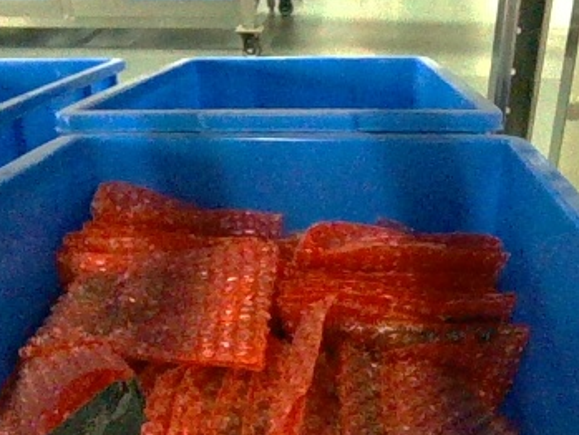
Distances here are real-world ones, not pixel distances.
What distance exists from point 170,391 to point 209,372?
29 mm

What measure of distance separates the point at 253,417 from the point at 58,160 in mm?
254

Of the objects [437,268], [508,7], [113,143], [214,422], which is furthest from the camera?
[508,7]

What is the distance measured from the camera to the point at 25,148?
693 mm

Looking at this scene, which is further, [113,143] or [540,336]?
[113,143]

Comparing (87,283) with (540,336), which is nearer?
(540,336)

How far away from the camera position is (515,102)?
0.769m

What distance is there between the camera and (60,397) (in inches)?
12.19

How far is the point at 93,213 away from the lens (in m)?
0.490

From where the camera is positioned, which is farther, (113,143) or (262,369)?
(113,143)

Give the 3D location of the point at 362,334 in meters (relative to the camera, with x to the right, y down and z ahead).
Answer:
(0.044, 0.070, 0.394)

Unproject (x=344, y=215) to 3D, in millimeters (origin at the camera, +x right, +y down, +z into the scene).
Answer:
(44, -2, 528)

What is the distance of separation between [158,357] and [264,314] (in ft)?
0.212

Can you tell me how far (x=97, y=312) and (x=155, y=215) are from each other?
3.88 inches

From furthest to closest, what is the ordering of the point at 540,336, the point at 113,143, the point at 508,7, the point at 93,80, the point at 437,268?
the point at 93,80 → the point at 508,7 → the point at 113,143 → the point at 437,268 → the point at 540,336

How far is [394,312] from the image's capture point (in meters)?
0.404

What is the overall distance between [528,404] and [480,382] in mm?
42

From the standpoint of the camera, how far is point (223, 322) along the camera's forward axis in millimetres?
379

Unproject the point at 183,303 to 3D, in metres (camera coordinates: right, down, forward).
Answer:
(-0.062, 0.051, 0.399)

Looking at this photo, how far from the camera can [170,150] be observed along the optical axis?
1.699 feet

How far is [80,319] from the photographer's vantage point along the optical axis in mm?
400

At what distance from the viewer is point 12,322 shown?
0.406 meters

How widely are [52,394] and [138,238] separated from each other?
0.167m
